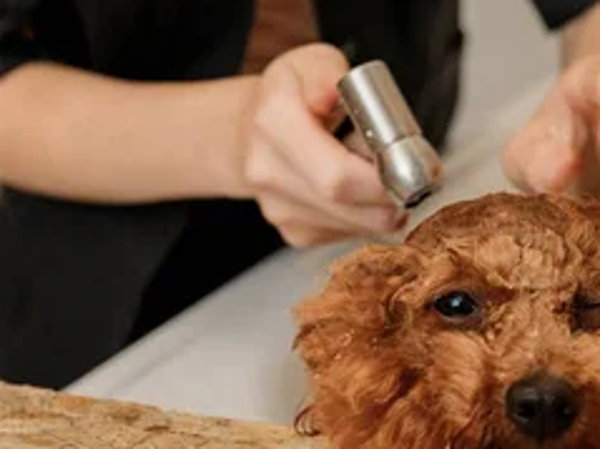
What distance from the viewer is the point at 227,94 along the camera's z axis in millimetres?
677

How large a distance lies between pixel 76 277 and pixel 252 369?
0.25 meters

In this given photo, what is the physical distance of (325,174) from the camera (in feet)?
1.75

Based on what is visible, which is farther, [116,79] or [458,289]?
[116,79]

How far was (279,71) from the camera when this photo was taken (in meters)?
0.58

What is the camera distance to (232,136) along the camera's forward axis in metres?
0.66

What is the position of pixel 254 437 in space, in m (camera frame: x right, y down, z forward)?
(-0.02, 0.08, 0.53)

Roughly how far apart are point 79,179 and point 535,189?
34 cm

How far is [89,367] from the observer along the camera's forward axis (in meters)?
0.85

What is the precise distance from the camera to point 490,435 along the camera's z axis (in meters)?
0.43

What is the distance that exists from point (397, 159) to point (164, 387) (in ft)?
0.69

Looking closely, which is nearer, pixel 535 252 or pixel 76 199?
pixel 535 252

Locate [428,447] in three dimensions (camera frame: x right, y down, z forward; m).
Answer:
(0.04, 0.07, 0.43)

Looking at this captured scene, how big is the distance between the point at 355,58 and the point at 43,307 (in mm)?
254

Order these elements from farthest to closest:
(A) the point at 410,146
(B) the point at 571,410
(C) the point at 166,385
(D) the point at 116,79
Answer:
(D) the point at 116,79, (C) the point at 166,385, (A) the point at 410,146, (B) the point at 571,410

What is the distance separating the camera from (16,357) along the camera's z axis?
87 cm

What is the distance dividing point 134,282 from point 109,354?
0.16 feet

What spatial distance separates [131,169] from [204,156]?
75mm

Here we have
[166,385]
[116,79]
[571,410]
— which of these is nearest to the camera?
[571,410]

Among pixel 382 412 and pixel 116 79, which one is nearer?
pixel 382 412

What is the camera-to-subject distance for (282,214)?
0.60m

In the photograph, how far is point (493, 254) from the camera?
0.47m

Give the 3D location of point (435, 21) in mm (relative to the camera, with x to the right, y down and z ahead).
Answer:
(86, -129, 883)
